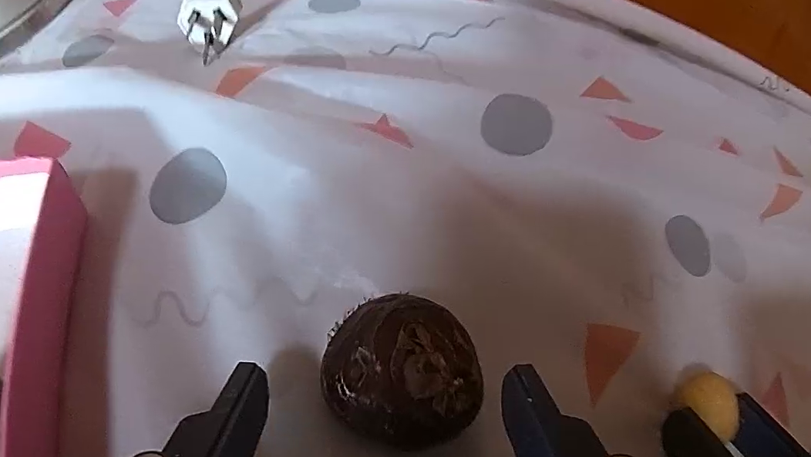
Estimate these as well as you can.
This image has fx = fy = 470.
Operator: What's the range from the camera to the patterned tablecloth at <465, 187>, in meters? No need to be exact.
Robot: 0.18 meters
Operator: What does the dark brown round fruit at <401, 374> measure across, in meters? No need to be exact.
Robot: 0.04 meters
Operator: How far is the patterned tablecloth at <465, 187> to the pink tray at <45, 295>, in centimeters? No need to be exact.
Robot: 15 centimeters
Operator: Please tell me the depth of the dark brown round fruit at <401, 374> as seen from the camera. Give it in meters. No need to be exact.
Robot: 0.12 meters
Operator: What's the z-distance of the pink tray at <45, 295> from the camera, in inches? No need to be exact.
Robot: 4 inches
